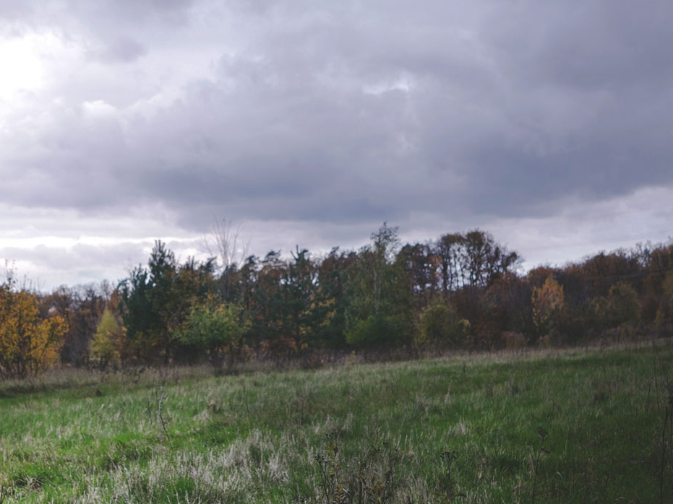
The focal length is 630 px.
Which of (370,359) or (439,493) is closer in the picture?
(439,493)

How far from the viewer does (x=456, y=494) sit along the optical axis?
431 cm

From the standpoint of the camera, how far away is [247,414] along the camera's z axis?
8.12 meters

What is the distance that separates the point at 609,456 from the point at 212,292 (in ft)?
92.8

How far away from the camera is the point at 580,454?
5.74 m

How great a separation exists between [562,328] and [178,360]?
726 inches

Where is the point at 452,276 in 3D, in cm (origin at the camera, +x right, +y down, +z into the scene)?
(1282, 301, 7988)

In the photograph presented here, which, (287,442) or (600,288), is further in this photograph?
(600,288)

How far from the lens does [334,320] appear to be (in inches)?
1385

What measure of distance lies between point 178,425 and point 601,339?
24165 mm

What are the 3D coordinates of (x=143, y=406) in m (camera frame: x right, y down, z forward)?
(-3.02, 2.44, 9.45)

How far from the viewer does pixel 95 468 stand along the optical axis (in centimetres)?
510

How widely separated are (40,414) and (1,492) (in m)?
5.50

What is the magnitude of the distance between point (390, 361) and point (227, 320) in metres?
7.38

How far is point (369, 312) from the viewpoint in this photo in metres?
34.4

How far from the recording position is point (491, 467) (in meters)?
5.33

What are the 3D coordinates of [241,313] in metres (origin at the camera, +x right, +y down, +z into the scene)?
(-4.88, 3.09, 31.28)

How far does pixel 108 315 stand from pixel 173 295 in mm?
18629

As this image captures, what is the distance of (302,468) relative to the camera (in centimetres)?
485

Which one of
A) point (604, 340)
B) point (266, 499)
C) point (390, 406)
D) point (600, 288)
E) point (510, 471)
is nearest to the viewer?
point (266, 499)

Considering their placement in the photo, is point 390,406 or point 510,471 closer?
point 510,471

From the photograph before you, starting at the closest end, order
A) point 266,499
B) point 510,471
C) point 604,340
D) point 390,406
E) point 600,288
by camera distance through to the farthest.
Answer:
point 266,499 → point 510,471 → point 390,406 → point 604,340 → point 600,288

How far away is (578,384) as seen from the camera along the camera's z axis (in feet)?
35.5
